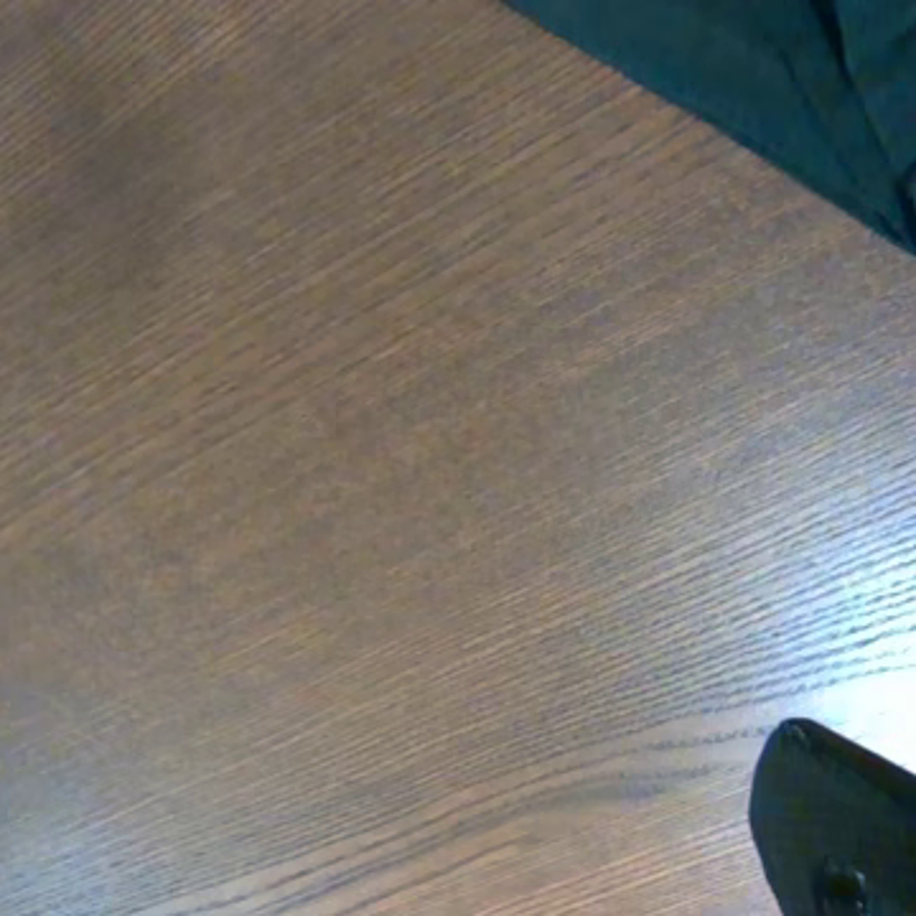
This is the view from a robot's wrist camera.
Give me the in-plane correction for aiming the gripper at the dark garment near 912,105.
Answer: right: 0.149 metres / up: 0.065 metres
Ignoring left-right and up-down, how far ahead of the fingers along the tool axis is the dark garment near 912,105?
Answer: ~0.175 metres
